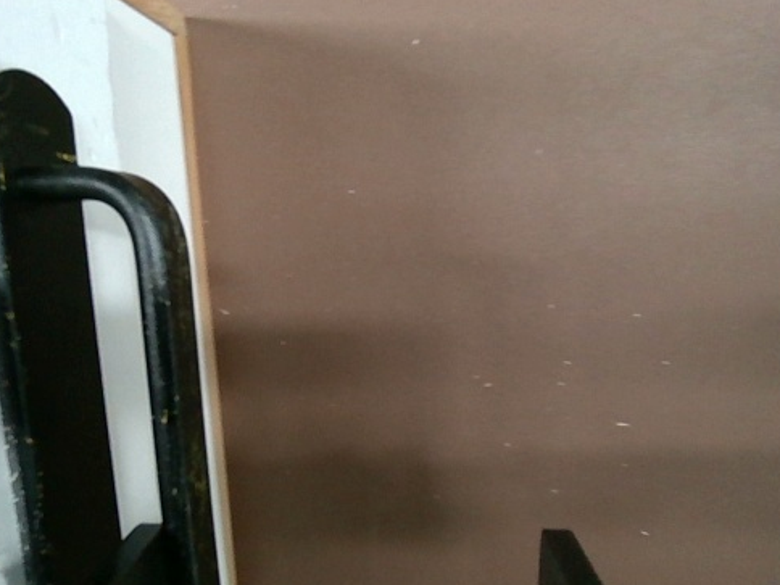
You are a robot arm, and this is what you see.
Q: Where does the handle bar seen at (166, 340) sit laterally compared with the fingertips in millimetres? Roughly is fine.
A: left: 38
